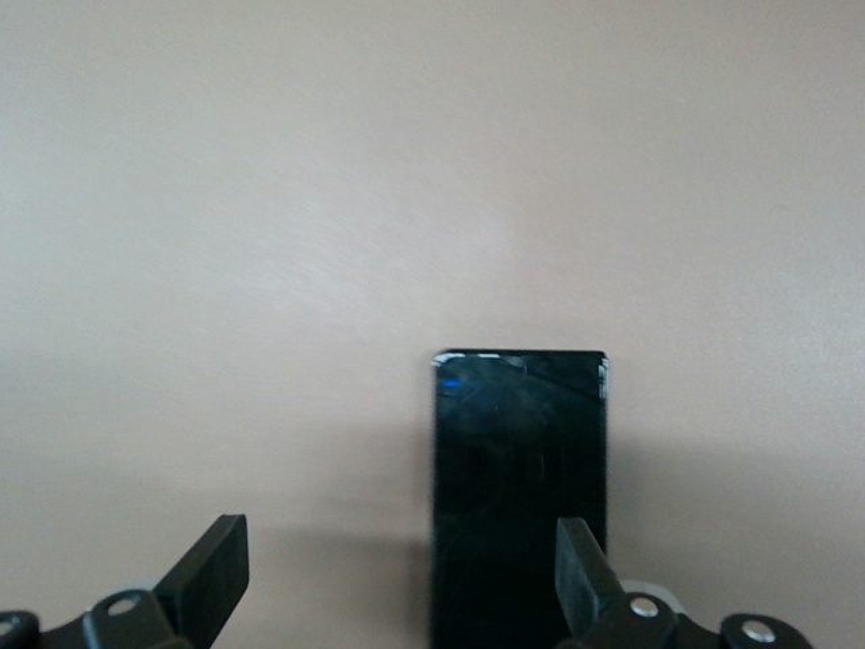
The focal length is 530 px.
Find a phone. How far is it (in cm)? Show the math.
Location: (521, 415)
Opposite edges: (435, 498), (606, 501)
Apparent size = sqrt((606 - 435)^2 + (501 - 498)^2) = 171 px
Actual size ≈ 6.7 cm
Depth = focal length * actual size / apparent size = 530 * 6.7 / 171 = 20.8 cm
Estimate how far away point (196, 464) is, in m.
0.230
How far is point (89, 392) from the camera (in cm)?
23.2
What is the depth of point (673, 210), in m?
0.229
